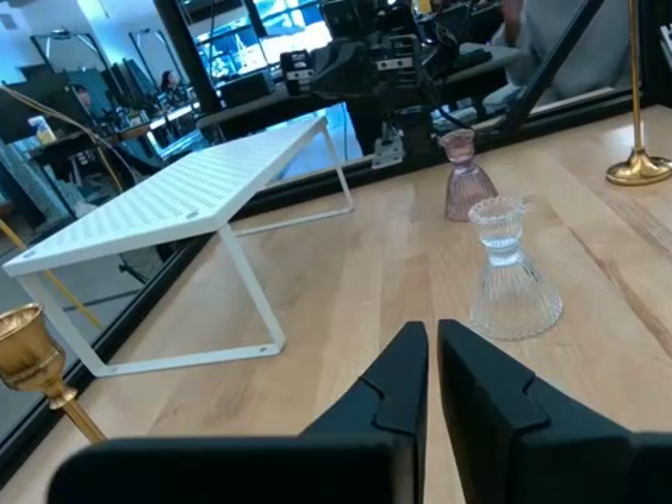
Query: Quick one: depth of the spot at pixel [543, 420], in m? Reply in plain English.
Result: The spot at pixel [543, 420] has a depth from the camera of 0.057m.
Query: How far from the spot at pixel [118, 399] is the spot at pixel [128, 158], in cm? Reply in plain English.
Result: The distance separating the spot at pixel [128, 158] and the spot at pixel [118, 399] is roughly 452.9cm.
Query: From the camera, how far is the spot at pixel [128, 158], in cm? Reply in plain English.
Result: The spot at pixel [128, 158] lies at roughly 448.5cm from the camera.
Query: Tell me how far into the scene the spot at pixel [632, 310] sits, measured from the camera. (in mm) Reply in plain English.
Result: From where the picture was taken, the spot at pixel [632, 310] is about 294mm away.
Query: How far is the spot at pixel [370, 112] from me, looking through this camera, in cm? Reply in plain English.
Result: The depth of the spot at pixel [370, 112] is 105.5cm.
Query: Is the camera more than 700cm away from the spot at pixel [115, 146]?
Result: No.
